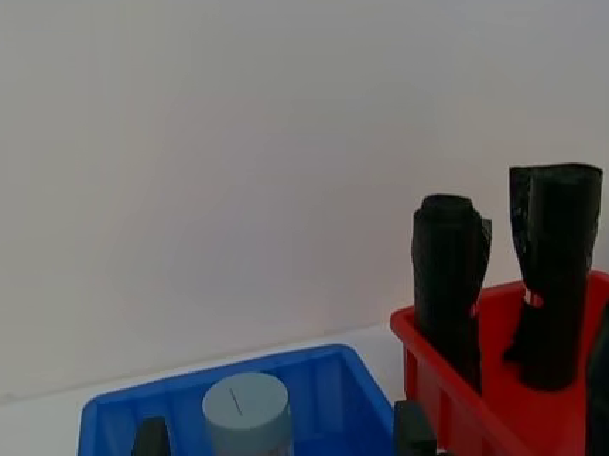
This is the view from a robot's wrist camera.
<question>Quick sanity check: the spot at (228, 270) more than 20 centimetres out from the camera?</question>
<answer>Yes</answer>
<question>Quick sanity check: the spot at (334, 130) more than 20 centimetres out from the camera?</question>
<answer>Yes</answer>
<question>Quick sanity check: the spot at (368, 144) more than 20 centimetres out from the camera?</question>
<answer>Yes</answer>
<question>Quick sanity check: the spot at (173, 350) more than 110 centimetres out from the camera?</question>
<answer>No</answer>
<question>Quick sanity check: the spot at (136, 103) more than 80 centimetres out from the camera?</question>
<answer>No</answer>
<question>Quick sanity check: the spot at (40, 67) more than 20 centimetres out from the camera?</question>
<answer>Yes</answer>
